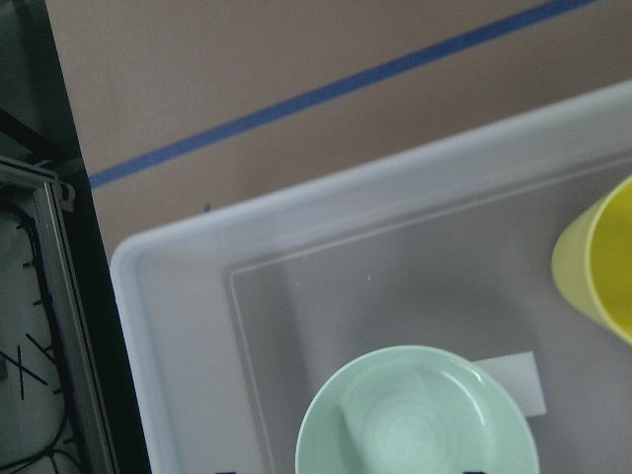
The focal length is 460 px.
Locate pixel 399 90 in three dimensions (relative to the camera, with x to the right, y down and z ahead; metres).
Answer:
(0.048, -0.087, 0.268)

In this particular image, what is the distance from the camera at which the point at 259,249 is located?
10.97 inches

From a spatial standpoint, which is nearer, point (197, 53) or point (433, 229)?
point (433, 229)

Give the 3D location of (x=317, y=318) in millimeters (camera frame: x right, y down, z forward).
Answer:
(1, 47, 272)

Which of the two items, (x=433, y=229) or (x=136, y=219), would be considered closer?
(x=433, y=229)

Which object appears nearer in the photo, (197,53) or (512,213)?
(512,213)

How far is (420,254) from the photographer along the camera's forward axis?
0.262 metres

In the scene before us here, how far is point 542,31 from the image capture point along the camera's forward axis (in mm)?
256

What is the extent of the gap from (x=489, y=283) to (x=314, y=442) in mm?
131

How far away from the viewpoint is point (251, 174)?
0.925ft

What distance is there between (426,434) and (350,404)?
45mm

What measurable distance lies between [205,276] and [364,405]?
0.122 metres

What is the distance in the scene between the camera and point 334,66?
27.5 cm

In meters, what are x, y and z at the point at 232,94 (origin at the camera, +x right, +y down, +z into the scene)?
(-0.052, -0.091, 0.286)

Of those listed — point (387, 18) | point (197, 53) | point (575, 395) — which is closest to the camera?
point (575, 395)

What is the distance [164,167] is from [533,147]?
22.1 centimetres

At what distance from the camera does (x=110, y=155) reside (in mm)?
300

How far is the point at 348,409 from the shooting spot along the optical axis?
265 mm

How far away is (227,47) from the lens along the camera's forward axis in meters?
0.288

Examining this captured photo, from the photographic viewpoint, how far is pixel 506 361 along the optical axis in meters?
0.252

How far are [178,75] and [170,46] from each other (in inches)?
0.79

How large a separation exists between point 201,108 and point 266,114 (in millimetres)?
42

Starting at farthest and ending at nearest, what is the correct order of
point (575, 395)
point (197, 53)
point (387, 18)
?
point (197, 53), point (387, 18), point (575, 395)
